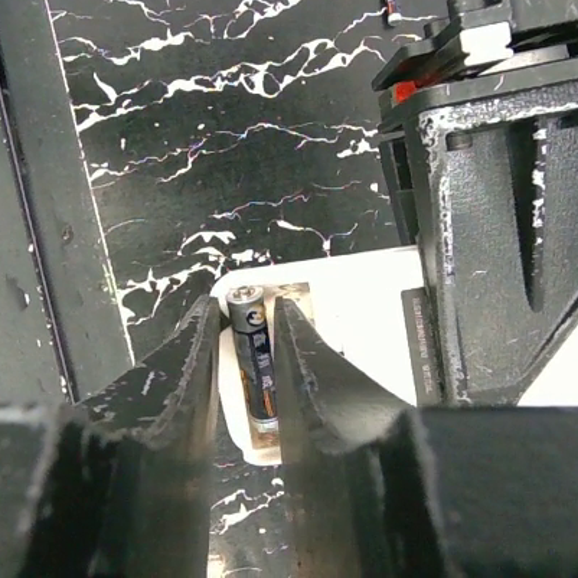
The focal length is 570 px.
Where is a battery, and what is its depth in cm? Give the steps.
Location: (244, 300)
Opposite edges: (243, 287), (265, 431)
Span in the image = sqrt((265 - 243)^2 + (431 - 287)^2) = 146 px
True span: about 4.0 cm
Distance from the camera = focal length * true span / span in the image = 570 * 4.0 / 146 = 15.6 cm
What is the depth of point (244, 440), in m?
0.155
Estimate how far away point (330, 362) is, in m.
0.098
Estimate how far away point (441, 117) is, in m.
0.116
